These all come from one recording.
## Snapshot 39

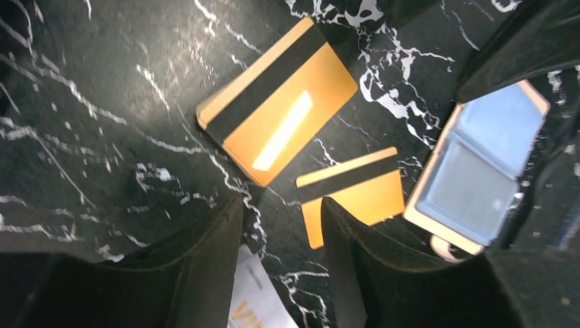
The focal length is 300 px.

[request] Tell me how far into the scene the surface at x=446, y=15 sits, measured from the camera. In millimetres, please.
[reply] 228
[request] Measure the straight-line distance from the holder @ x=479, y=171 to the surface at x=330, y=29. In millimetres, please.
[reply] 173
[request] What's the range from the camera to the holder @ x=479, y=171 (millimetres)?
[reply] 248
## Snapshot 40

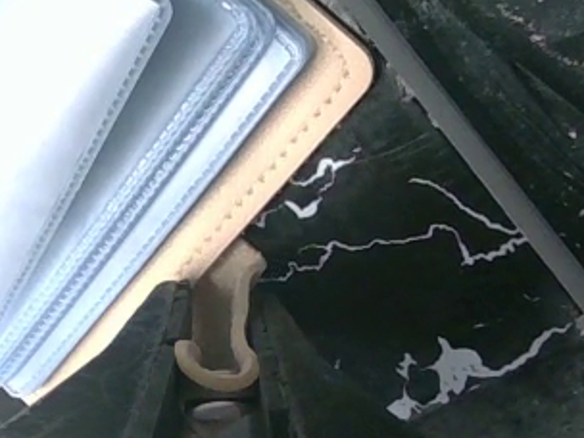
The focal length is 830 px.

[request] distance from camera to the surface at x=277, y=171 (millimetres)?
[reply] 136
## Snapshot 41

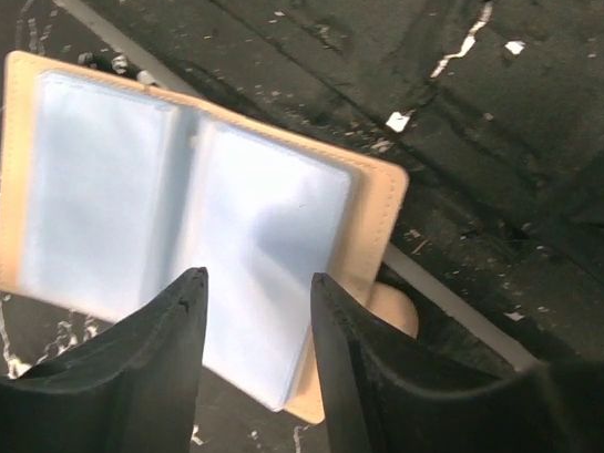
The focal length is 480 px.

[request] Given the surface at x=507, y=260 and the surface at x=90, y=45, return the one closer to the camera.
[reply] surface at x=507, y=260
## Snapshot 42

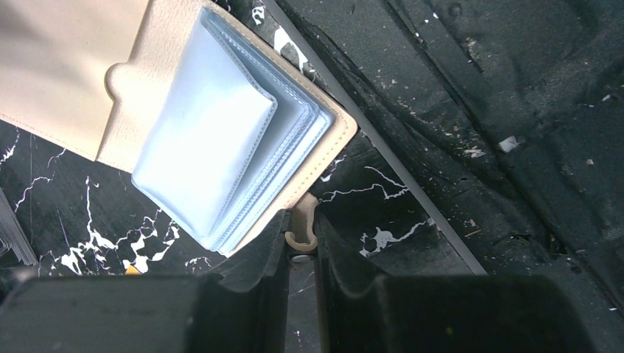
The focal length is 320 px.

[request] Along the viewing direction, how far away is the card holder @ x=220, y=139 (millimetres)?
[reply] 134
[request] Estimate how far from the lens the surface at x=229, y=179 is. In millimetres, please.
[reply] 140
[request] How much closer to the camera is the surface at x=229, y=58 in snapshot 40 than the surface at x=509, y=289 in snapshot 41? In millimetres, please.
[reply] 39
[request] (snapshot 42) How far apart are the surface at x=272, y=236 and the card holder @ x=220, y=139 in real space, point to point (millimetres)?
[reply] 52
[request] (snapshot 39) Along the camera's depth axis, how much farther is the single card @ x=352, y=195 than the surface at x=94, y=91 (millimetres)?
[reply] 65
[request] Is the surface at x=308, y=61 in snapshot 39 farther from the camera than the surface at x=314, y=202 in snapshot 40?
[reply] Yes.
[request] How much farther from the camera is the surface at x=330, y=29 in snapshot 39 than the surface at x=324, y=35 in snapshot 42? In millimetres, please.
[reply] 65
